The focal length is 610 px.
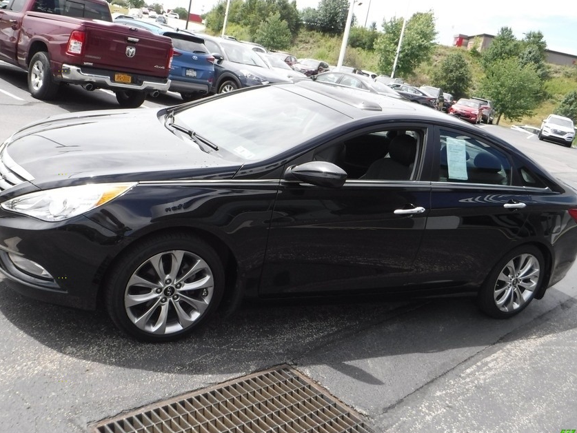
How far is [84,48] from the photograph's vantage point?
9.49m

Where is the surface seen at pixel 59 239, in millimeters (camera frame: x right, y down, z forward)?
(-1193, 120, 3147)

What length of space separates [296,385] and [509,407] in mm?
1377

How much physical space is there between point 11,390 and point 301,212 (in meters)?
1.83

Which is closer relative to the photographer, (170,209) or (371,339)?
(170,209)

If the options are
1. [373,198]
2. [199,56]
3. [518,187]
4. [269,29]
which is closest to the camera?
[373,198]

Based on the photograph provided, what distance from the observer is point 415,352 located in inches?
169

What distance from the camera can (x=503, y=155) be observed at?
487 cm

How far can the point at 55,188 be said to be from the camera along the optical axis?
10.6ft

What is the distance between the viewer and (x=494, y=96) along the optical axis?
4776cm

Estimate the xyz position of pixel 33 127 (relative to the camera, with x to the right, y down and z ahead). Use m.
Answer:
(-1.79, -0.63, 4.21)

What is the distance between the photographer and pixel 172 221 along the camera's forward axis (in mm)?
3287

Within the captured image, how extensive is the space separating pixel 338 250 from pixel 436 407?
1100 mm

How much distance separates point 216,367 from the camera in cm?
353

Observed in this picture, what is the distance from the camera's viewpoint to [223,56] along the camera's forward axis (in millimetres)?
15033

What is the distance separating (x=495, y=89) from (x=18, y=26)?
43.1 metres

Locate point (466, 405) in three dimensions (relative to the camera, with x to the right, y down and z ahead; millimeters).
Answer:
(1084, 1153, 3779)

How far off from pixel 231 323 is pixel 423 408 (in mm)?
1309

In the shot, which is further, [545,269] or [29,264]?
[545,269]

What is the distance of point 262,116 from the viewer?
4.29 meters

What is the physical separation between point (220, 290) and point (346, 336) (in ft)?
3.58

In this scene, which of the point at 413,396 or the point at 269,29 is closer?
the point at 413,396

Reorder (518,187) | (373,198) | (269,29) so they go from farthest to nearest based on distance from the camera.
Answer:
1. (269,29)
2. (518,187)
3. (373,198)
